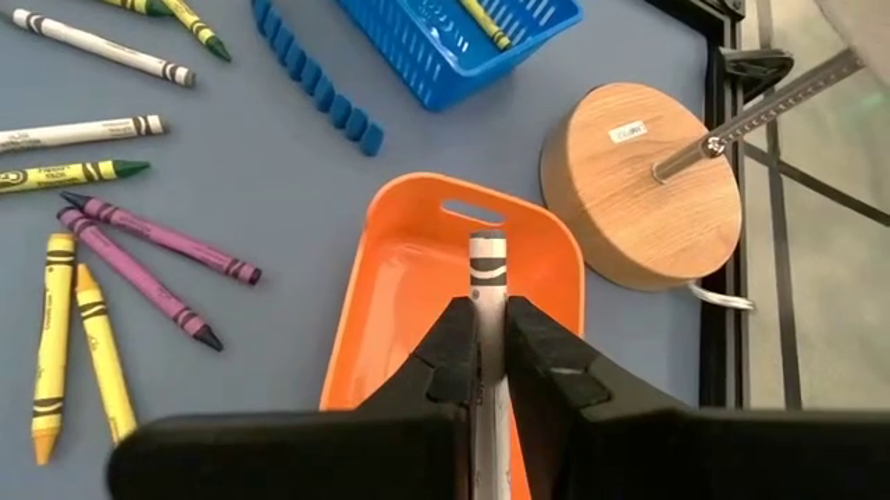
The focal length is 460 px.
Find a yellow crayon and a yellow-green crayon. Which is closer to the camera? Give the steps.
Yellow crayon: pixel (60, 247), depth ≈ 19.1 cm
Yellow-green crayon: pixel (205, 39), depth ≈ 24.5 cm
Depths: 19.1 < 24.5
Answer: yellow crayon
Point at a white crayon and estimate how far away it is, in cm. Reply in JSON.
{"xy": [88, 42], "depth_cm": 22.3}
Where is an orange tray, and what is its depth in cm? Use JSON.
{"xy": [409, 277], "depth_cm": 24.3}
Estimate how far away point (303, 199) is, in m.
0.24
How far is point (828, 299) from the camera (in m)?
1.65
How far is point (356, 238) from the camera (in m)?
0.24
